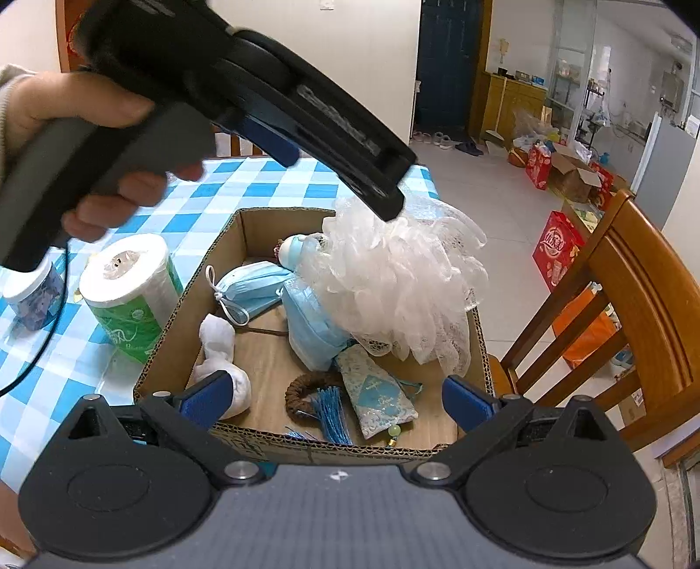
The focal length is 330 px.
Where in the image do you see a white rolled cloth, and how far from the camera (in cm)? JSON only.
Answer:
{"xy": [219, 350], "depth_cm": 26.9}

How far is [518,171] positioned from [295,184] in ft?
9.610

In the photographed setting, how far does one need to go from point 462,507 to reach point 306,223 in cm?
33.5

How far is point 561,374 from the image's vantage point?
3.604 feet

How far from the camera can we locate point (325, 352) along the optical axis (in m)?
0.257

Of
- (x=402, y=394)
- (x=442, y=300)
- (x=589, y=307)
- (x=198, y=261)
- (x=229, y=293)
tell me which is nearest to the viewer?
(x=442, y=300)

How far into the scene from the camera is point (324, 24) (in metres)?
1.418

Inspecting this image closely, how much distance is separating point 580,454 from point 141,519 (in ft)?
0.305

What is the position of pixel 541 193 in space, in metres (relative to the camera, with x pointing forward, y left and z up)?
(2.331, -1.751, 0.930)

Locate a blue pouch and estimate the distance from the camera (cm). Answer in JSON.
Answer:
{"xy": [376, 394], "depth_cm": 24.2}

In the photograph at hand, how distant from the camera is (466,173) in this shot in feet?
7.967

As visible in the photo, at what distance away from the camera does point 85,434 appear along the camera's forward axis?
69mm

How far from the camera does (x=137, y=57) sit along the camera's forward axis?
6.9 cm

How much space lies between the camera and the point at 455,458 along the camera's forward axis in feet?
0.211

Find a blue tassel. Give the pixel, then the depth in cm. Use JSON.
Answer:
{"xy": [333, 417], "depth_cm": 23.9}

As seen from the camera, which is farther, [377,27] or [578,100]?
[578,100]

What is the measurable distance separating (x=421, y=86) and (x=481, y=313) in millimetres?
3001

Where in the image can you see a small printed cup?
(35, 298)

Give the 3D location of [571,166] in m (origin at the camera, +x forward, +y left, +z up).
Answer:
(2.112, -1.993, 1.148)

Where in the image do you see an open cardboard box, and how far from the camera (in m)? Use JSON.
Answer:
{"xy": [258, 223], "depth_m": 0.360}

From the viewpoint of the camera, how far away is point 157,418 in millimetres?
77

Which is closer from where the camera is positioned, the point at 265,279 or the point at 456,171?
the point at 265,279

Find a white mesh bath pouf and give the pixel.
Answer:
(394, 285)
